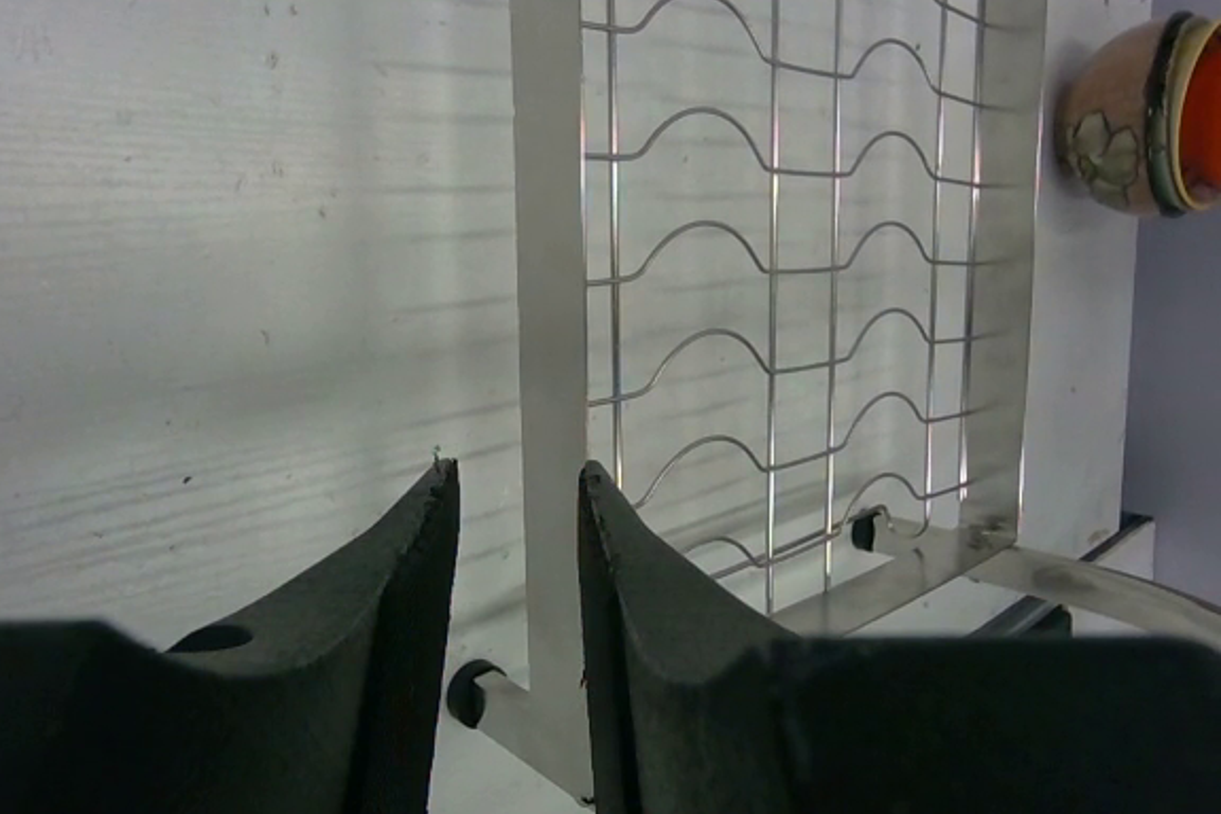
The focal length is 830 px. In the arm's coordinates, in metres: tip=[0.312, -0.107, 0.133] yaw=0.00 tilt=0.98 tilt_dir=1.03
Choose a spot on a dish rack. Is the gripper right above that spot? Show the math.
Dish rack: pixel (781, 62)
Spot straight below the gripper: (270, 446)
Gap right in the image ≈ 0.229 m
Gap up in the image ≈ 0.158 m
Image right, in the arm's axes = (cos(yaw), sin(yaw)) = (cos(0.00), sin(0.00)) = (1.000, 0.000)
Image up, in the arm's axes = (-sin(yaw), cos(yaw)) = (0.000, 1.000)
Move = gap right × image right + gap up × image up = 0.229 × (1.000, 0.000) + 0.158 × (0.000, 1.000) = (0.229, 0.158) m
Goal = tip + move = (0.312, -0.107) + (0.229, 0.158) = (0.541, 0.051) m
Distance to move = √(0.229² + 0.158²) = 0.278 m
Lined up (within 0.02 m)? 0.278 ≥ 0.02, so no
